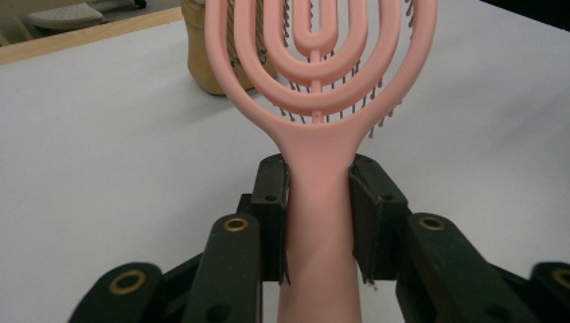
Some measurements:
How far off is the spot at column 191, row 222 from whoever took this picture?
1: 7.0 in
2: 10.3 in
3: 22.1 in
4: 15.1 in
1
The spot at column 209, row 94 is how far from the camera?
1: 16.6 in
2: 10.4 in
2
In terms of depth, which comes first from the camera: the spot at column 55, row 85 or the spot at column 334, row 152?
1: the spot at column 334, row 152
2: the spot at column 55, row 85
1
